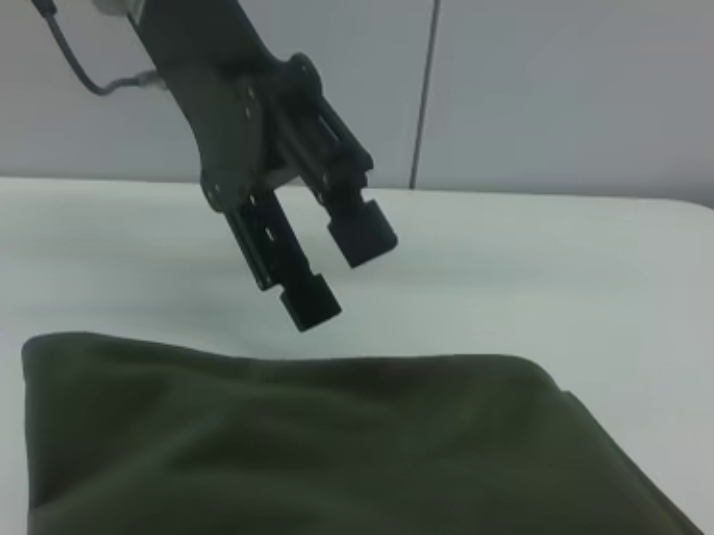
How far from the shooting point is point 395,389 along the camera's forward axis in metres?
0.49

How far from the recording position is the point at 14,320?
542 millimetres

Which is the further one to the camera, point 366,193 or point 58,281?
point 366,193

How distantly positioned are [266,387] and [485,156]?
14.85 inches

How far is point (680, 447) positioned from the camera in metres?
0.50

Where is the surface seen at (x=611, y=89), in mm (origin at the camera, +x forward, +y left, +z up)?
(816, -173, 121)

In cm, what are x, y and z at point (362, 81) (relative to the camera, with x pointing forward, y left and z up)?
(77.0, -0.4, 12.2)

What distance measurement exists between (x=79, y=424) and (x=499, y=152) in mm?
456

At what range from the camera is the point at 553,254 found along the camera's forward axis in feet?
2.33

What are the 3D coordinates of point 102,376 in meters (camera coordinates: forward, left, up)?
(0.464, 0.102, -0.044)

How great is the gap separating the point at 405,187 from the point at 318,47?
0.382 feet

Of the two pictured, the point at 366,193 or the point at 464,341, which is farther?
the point at 366,193

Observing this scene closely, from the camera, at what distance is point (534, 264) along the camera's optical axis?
0.69 meters

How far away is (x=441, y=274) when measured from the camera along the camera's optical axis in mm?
658

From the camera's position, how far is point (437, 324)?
59.3 centimetres

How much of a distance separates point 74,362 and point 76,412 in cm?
4.0

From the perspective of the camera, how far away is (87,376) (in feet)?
1.52

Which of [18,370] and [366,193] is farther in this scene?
[366,193]

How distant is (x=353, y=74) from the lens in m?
0.77

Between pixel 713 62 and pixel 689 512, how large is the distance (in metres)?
0.46

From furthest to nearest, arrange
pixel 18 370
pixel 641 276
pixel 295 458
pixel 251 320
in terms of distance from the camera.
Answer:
pixel 641 276 > pixel 251 320 > pixel 18 370 > pixel 295 458

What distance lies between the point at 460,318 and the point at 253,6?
0.855 feet

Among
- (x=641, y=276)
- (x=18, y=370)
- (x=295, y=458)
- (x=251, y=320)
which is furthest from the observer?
(x=641, y=276)
